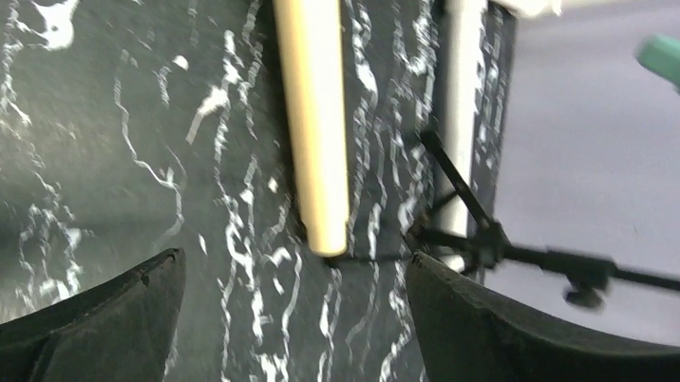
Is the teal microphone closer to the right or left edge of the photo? Right.
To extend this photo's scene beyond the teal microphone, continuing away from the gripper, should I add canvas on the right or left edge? Right.
